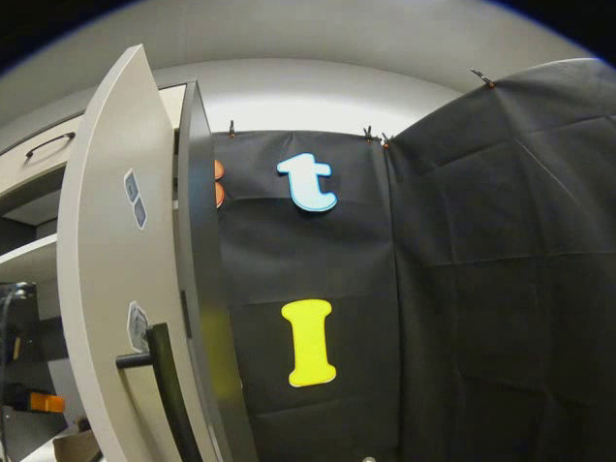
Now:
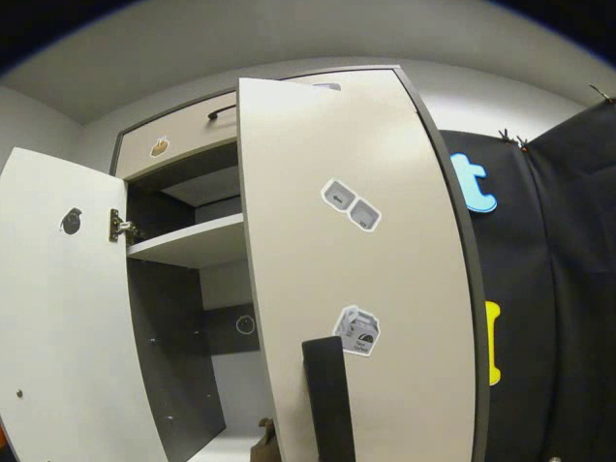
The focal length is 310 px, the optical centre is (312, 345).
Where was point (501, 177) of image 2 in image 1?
[350, 175]
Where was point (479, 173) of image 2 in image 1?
[324, 172]
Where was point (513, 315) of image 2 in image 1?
[347, 312]
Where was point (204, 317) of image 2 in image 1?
[39, 327]
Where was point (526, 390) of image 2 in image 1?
[367, 388]
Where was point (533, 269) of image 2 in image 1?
[373, 266]
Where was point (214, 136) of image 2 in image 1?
[24, 173]
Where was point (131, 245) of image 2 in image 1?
out of view
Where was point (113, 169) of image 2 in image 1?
out of view
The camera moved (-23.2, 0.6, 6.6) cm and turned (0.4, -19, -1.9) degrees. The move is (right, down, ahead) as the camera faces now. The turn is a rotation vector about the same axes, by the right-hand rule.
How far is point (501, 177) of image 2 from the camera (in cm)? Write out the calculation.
In image 1: (350, 175)
Lens distortion: too large to triangulate
Depth ≈ 88.2 cm
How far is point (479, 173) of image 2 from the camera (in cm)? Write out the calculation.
In image 1: (324, 172)
Lens distortion: too large to triangulate
Depth ≈ 87.9 cm
